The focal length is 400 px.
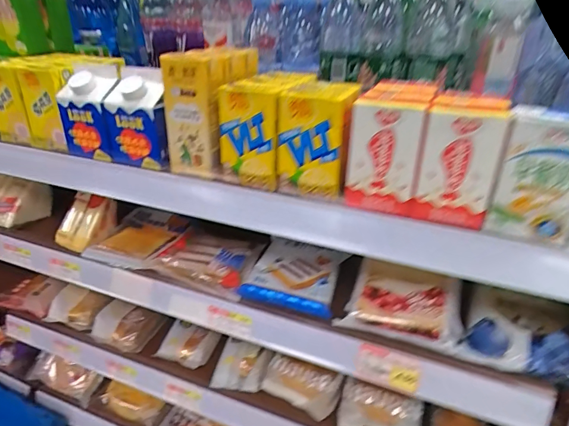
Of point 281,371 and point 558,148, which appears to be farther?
point 281,371

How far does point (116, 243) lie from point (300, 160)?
0.373 metres

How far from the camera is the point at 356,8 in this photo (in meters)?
0.642

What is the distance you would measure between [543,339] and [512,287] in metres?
0.127

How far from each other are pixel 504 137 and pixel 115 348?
0.671m

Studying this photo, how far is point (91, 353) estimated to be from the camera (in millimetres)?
720

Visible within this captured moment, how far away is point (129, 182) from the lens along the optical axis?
0.457 meters

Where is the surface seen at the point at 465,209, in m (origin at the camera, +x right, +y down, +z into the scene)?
(0.163, -0.003, 0.365)

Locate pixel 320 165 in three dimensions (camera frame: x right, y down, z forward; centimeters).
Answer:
(3.6, -4.7, 39.9)

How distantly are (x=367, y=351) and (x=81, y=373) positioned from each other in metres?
0.691

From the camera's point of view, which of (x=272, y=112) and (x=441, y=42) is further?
(x=441, y=42)

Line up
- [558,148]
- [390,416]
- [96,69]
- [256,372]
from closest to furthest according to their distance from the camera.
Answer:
[558,148] → [96,69] → [390,416] → [256,372]

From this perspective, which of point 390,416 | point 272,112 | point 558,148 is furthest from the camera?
point 390,416

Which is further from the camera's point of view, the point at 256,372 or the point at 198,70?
the point at 256,372

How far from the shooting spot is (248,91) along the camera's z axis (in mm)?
402

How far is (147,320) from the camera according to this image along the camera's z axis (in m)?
0.738

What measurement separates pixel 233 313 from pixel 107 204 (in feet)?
0.915

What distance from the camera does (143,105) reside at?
1.443 feet

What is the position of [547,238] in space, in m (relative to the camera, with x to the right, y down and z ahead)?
(0.224, 0.022, 0.345)

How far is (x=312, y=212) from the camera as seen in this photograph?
41.6cm

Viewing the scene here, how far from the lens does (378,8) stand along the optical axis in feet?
1.956

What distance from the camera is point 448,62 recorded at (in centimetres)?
59.7

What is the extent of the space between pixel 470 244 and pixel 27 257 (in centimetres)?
64.3
